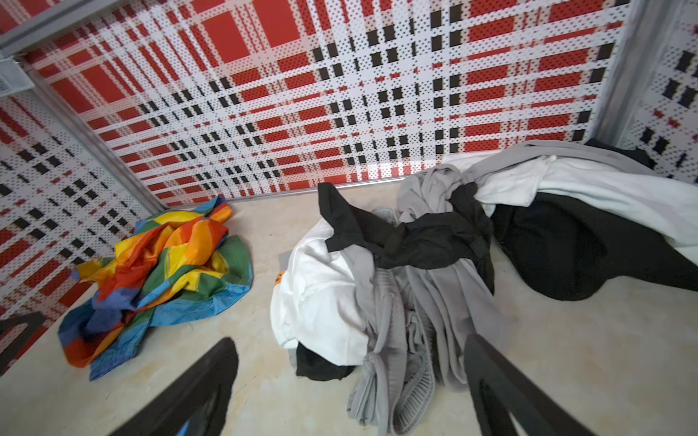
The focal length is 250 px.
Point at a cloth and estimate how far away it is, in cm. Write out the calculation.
Pixel: (570, 246)
Endpoints: (576, 299), (610, 213)
Span in the image = √((610 - 576)² + (299 - 213)²) = 92 px
True span ≈ 10.7 cm
Distance = focal length × true span / span in the image = 250 × 10.7 / 92 = 29.1 cm
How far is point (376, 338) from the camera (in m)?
0.288
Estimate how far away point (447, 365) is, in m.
0.265
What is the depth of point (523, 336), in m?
0.292
